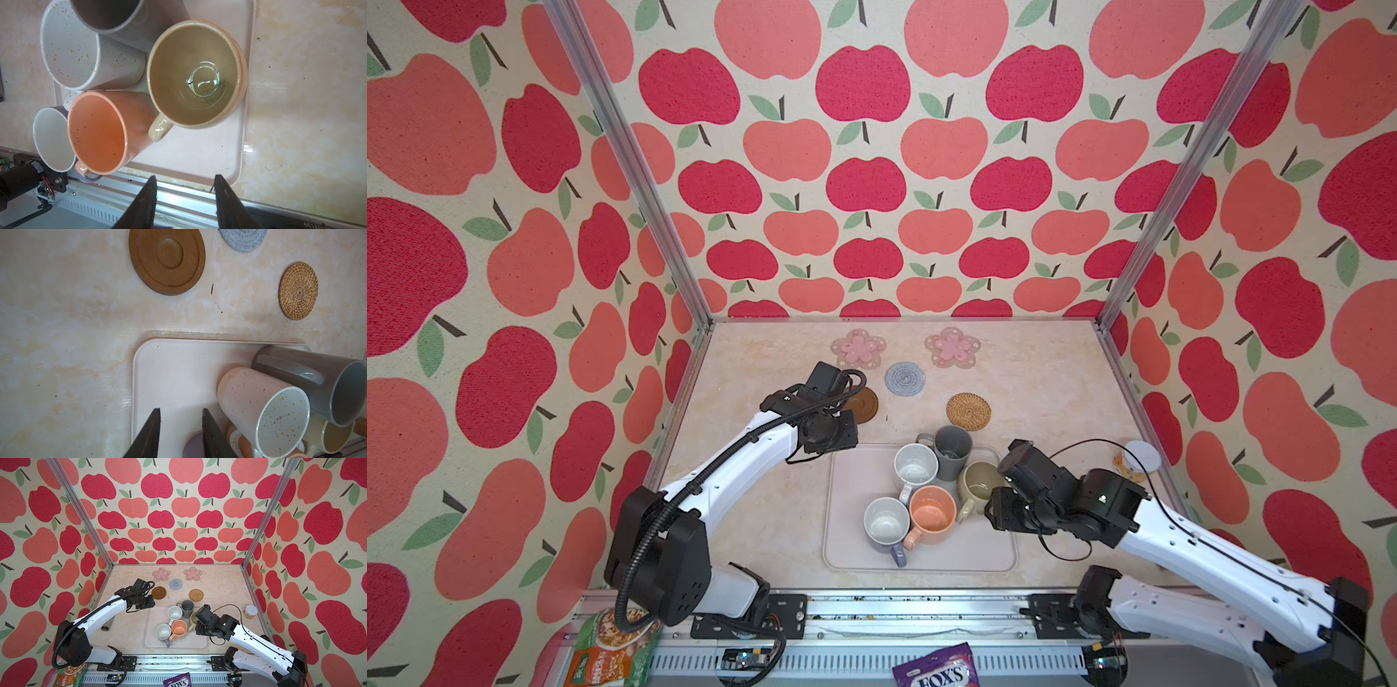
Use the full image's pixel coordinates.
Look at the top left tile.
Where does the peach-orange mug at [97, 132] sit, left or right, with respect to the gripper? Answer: left
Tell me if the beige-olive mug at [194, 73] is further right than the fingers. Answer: Yes
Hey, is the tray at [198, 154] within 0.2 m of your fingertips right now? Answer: Yes
